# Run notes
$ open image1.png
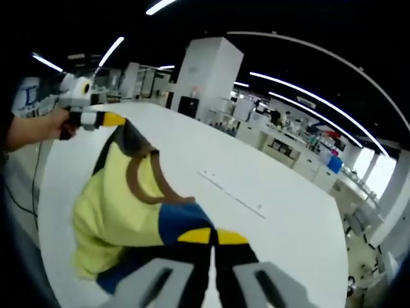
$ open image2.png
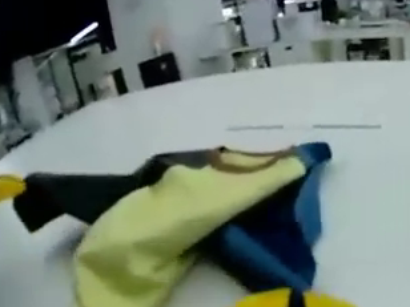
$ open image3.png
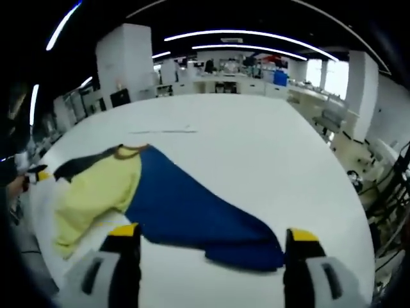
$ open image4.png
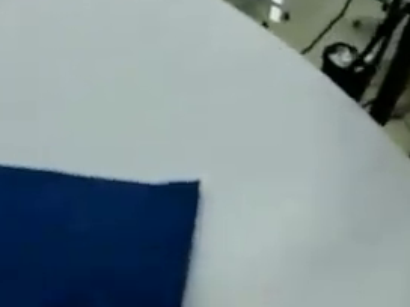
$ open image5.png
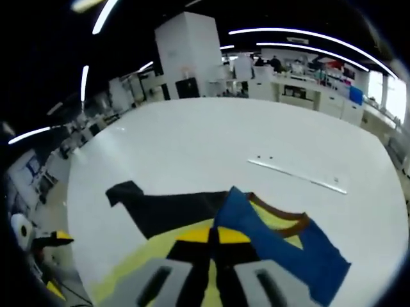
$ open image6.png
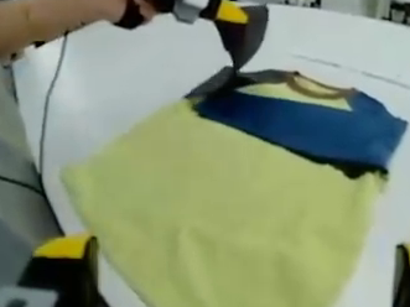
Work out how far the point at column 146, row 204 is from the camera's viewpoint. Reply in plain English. Roughly 0.29 meters.
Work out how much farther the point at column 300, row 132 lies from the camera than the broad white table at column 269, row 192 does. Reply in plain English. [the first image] 4.34 meters.
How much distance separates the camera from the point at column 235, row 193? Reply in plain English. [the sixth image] Depth: 0.28 meters.
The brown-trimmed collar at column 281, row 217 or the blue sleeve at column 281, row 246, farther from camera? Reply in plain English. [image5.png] The brown-trimmed collar is farther.
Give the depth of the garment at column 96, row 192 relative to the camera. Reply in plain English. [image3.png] Estimated at 0.23 meters.
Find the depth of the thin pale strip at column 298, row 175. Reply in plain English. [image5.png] Close to 0.28 meters.
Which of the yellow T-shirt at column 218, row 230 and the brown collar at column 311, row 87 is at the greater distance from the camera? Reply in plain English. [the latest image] The brown collar is the more distant one.
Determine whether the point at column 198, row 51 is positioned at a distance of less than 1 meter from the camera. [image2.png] no
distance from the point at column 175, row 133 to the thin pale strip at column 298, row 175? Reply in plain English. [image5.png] I get 0.48 meters.
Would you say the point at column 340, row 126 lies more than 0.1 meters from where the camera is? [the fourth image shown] yes
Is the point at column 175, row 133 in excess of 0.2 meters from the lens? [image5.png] yes
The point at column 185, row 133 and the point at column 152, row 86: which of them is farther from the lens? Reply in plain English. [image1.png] The point at column 152, row 86 sits farther back.
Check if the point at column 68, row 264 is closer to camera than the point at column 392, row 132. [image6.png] yes
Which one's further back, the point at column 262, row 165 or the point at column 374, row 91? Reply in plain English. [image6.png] The point at column 374, row 91 is the more distant one.
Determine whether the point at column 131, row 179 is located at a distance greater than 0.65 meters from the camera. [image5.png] no
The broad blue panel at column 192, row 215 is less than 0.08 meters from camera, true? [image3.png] no
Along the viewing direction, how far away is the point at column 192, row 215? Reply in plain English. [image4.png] Its depth is about 0.15 meters.
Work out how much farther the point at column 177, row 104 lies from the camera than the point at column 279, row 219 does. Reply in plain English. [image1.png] I'd say 2.48 meters.
